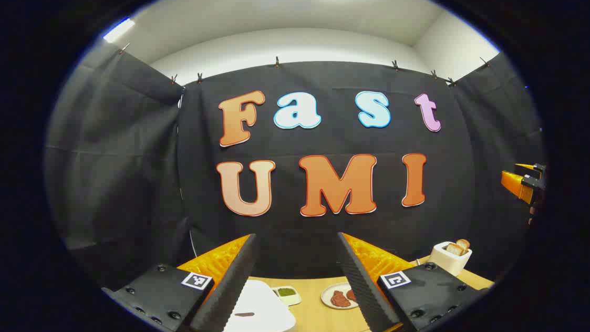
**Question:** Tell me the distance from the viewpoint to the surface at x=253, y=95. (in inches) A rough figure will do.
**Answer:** 34 in

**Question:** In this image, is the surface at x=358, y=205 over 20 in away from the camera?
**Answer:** Yep

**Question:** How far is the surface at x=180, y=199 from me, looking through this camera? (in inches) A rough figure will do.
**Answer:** 33 in

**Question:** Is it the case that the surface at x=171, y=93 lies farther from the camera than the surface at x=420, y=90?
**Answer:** Yep

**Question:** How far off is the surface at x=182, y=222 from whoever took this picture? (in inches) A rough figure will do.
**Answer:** 32 in

